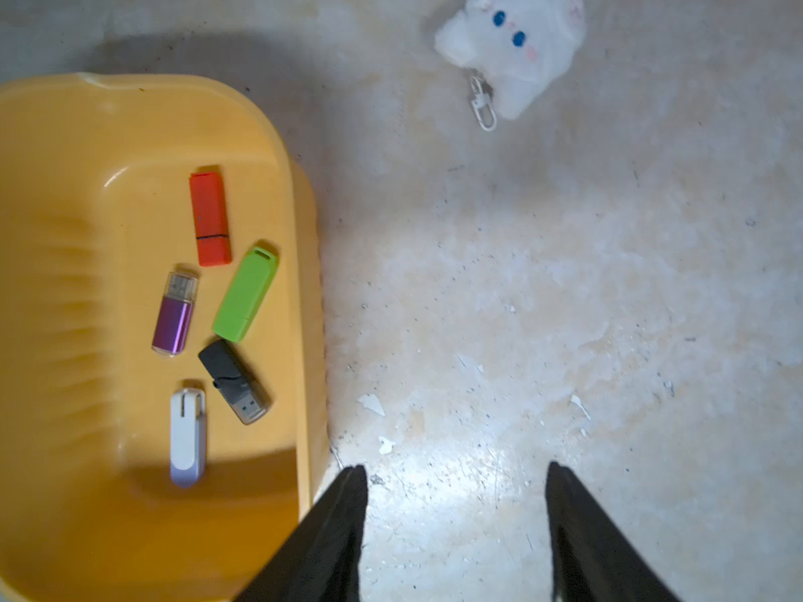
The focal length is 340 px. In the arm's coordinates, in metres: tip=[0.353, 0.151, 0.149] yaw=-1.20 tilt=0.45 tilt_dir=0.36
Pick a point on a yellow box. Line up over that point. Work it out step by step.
Yellow box: at (78, 153)
Going straight down, the gripper lands at: (440, 371)
Error right in the image ≈ -0.209 m
Error up in the image ≈ 0.122 m
Image right, in the arm's axes = (cos(yaw), sin(yaw)) = (cos(-1.20), sin(-1.20)) = (0.362, -0.932)
Image up, in the arm's axes = (-sin(yaw), cos(yaw)) = (0.932, 0.362)
Move = error right × image right + error up × image up = -0.209 × (0.362, -0.932) + 0.122 × (0.932, 0.362) = (0.038, 0.239) m
Target = tip + move = (0.353, 0.151) + (0.038, 0.239) = (0.391, 0.390) m
Length of the move = √(0.038² + 0.239²) = 0.242 m
Lined up to begin with (within 0.02 m)? 0.242 ≥ 0.02, so no
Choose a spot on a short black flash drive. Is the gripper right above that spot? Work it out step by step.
Short black flash drive: at (235, 383)
Going straight down, the gripper lands at: (440, 371)
Error right in the image ≈ -0.134 m
Error up in the image ≈ -0.005 m
Image right, in the arm's axes = (cos(yaw), sin(yaw)) = (cos(-1.20), sin(-1.20)) = (0.362, -0.932)
Image up, in the arm's axes = (-sin(yaw), cos(yaw)) = (0.932, 0.362)
Move = error right × image right + error up × image up = -0.134 × (0.362, -0.932) + (-0.005) × (0.932, 0.362) = (-0.053, 0.123) m
Target = tip + move = (0.353, 0.151) + (-0.053, 0.123) = (0.300, 0.274) m
Length of the move = √((-0.053)² + 0.123²) = 0.134 m
Lined up (within 0.02 m)? 0.134 ≥ 0.02, so no
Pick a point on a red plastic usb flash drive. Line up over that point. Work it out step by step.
Red plastic usb flash drive: at (211, 227)
Going straight down, the gripper lands at: (440, 371)
Error right in the image ≈ -0.150 m
Error up in the image ≈ 0.089 m
Image right, in the arm's axes = (cos(yaw), sin(yaw)) = (cos(-1.20), sin(-1.20)) = (0.362, -0.932)
Image up, in the arm's axes = (-sin(yaw), cos(yaw)) = (0.932, 0.362)
Move = error right × image right + error up × image up = -0.150 × (0.362, -0.932) + 0.089 × (0.932, 0.362) = (0.029, 0.172) m
Target = tip + move = (0.353, 0.151) + (0.029, 0.172) = (0.382, 0.323) m
Length of the move = √(0.029² + 0.172²) = 0.174 m
Lined up to begin with (within 0.02 m)? 0.174 ≥ 0.02, so no
